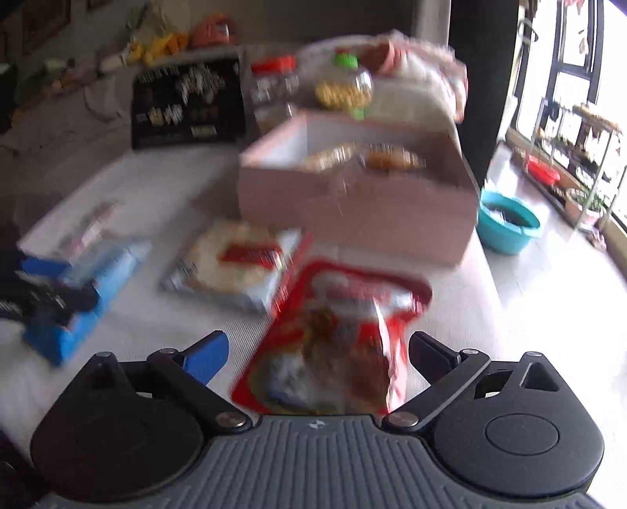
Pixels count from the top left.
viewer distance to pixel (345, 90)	34.8 centimetres
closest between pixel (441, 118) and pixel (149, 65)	Pixel (441, 118)
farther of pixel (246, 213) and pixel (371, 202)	Pixel (246, 213)
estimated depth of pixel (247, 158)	23.3 centimetres
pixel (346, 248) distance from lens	24.6 centimetres
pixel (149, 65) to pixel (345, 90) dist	109.9 centimetres
